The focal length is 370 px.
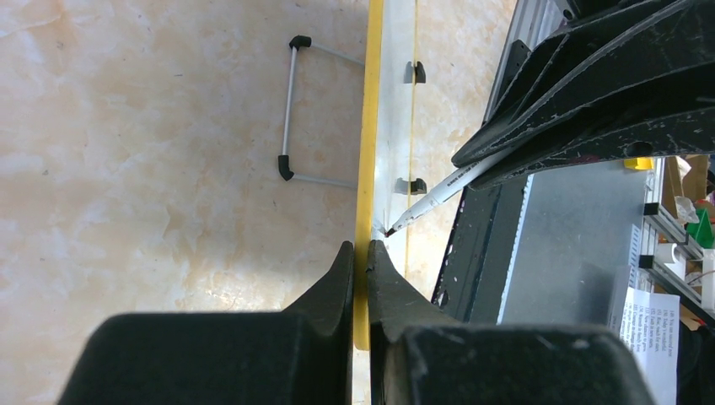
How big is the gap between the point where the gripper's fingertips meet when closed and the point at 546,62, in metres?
0.135

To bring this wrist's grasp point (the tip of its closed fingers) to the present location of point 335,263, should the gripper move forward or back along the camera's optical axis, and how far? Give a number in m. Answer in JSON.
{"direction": "back", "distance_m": 0.036}

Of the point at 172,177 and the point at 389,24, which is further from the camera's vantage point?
the point at 172,177

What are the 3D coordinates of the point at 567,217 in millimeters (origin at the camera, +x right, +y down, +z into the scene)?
(357, 26, 633)

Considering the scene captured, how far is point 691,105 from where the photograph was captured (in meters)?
0.124

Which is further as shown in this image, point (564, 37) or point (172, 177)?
point (172, 177)

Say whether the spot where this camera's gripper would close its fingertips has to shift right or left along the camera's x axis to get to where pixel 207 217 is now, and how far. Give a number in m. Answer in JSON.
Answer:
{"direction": "left", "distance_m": 0.140}

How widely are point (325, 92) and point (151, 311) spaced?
0.895ft

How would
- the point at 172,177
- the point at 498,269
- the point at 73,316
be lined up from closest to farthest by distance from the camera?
the point at 73,316
the point at 172,177
the point at 498,269

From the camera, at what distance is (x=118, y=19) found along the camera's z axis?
0.304 m

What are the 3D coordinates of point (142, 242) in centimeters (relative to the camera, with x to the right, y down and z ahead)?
(-18.1, 3.3, 29.7)

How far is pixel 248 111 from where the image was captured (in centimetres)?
35.6

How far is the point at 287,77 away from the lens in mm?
383

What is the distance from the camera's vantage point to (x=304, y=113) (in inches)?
15.32

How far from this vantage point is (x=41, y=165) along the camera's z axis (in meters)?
0.268

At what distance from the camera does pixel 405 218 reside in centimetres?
21.2

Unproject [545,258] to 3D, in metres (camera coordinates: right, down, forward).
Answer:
(0.293, 0.090, 0.586)

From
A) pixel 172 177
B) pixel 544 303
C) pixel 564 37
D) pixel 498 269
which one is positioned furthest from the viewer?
pixel 544 303

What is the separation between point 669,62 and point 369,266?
119 millimetres

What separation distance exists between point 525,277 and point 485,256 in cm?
9.6

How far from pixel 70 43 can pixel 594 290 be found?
802 millimetres

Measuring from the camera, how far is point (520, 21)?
0.626 meters

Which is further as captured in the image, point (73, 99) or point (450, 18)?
point (450, 18)

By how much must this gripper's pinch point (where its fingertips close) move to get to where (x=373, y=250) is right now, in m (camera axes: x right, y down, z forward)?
(0.003, -0.003, -0.021)

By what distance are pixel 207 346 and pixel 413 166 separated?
0.442 meters

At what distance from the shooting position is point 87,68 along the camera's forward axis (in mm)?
289

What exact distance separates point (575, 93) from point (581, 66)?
1.0 cm
